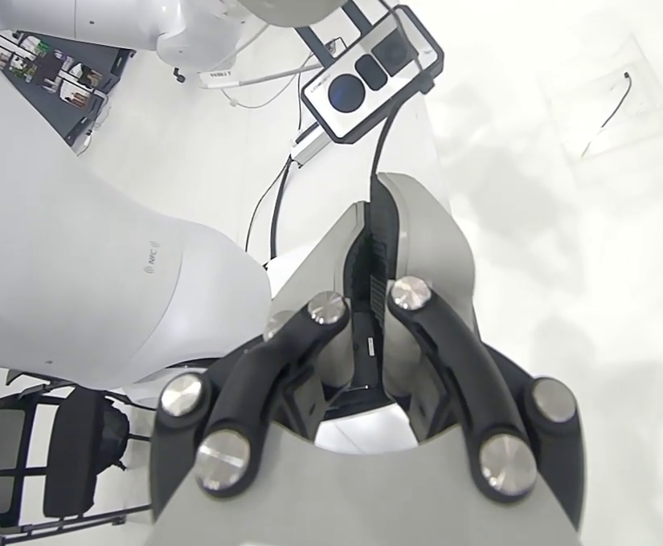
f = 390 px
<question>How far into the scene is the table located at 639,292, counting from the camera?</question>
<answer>29.8cm</answer>
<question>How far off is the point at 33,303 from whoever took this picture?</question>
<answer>36.6cm</answer>
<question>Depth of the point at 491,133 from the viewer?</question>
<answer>41.0cm</answer>
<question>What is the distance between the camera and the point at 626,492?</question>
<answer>28.4cm</answer>
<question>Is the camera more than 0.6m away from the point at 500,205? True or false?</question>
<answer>false</answer>
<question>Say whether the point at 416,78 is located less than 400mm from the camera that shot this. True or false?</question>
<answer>true</answer>
